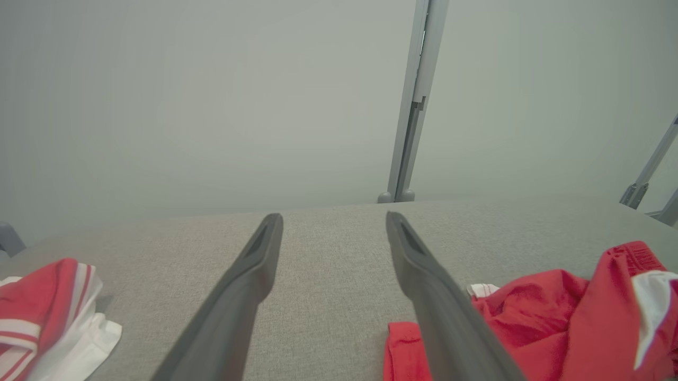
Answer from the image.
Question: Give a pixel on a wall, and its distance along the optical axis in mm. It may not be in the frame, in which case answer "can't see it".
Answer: column 212, row 106, 553 millimeters

